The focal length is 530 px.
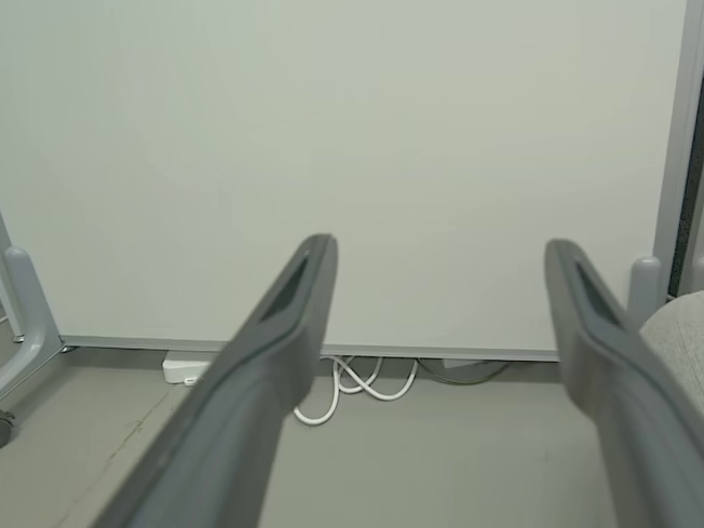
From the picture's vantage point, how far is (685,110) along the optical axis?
1.869ft

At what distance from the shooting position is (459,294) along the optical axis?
766mm

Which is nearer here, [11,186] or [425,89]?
[425,89]

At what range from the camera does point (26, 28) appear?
0.730 metres

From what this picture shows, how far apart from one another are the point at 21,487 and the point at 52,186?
418 millimetres

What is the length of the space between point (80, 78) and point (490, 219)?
57.8cm

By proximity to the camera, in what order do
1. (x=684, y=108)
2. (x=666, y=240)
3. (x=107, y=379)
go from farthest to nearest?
(x=107, y=379)
(x=666, y=240)
(x=684, y=108)

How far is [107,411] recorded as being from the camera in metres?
0.918

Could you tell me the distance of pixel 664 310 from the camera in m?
0.442

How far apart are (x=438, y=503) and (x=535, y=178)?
43.3cm

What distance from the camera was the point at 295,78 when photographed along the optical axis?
67.3cm

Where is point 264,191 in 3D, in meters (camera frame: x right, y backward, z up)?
(-0.120, -0.762, 0.102)

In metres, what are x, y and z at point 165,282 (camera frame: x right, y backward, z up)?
(-0.283, -0.880, -0.026)

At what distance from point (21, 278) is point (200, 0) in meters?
0.549

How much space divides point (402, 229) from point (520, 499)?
0.382 metres

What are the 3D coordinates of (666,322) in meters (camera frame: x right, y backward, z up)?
(0.269, -0.419, -0.052)

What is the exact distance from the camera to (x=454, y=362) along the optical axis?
2.904 feet

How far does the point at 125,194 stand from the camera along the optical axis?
32.24 inches

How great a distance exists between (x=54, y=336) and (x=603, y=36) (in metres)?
0.966

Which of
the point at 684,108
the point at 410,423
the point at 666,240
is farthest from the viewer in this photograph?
the point at 410,423

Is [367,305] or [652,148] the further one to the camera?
[367,305]

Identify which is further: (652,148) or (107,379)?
(107,379)

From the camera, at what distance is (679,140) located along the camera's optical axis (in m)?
0.588
